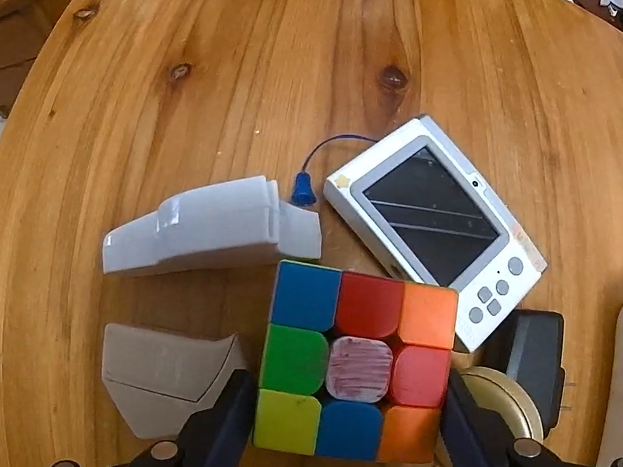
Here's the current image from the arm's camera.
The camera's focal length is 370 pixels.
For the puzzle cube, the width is 53 mm.
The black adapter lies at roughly 141 mm from the camera.
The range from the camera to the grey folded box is 120 mm.
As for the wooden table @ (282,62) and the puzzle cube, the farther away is the wooden table.
